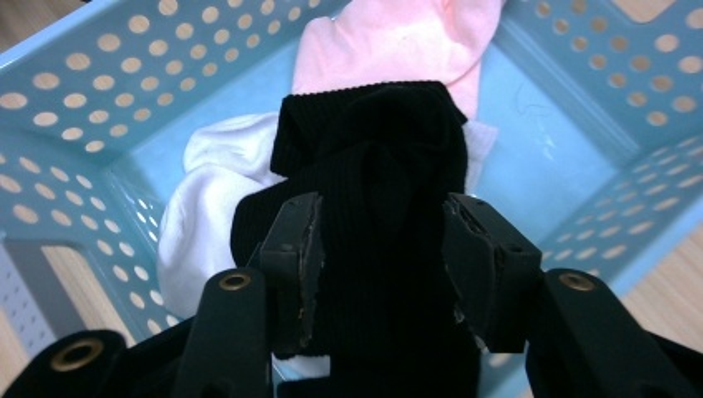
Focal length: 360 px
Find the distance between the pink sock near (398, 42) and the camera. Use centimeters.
22
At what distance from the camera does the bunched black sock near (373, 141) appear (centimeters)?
15
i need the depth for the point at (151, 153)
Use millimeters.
213
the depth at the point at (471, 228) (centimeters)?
9
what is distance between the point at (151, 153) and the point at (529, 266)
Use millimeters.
213
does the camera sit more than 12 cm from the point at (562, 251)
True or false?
true
